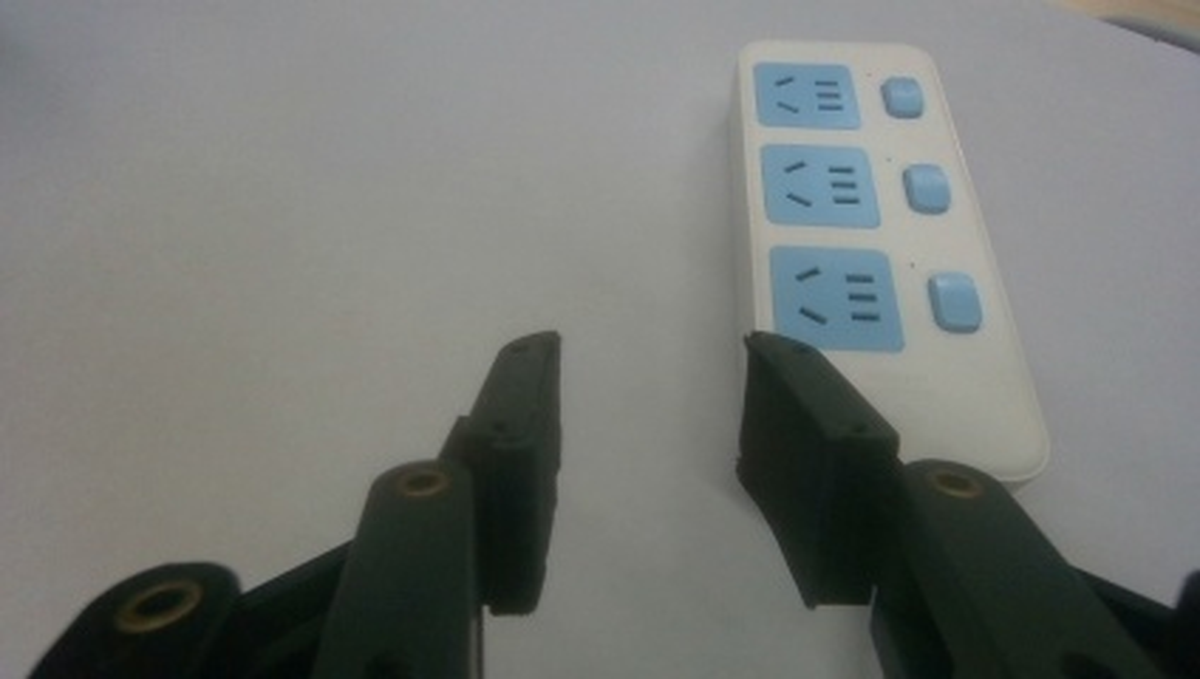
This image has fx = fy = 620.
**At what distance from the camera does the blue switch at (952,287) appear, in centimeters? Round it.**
17 cm.

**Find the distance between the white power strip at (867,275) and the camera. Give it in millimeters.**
172 mm.

